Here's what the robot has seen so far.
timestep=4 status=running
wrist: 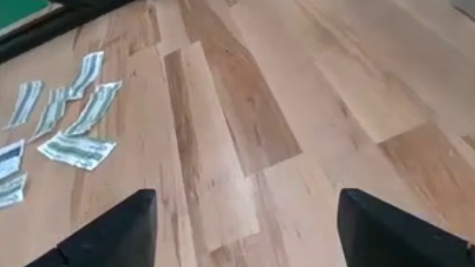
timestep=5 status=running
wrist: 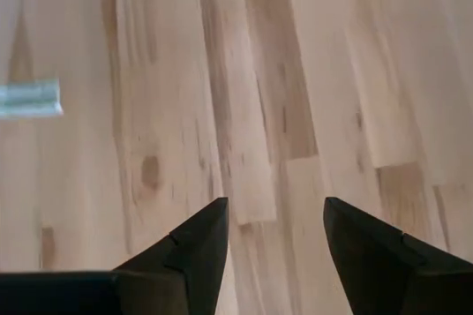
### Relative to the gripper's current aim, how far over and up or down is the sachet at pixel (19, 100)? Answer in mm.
248 millimeters left / 10 millimeters up

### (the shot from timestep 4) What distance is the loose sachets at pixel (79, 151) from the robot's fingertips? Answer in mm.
339 millimeters

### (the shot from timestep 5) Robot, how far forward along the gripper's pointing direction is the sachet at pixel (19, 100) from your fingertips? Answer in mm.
194 millimeters

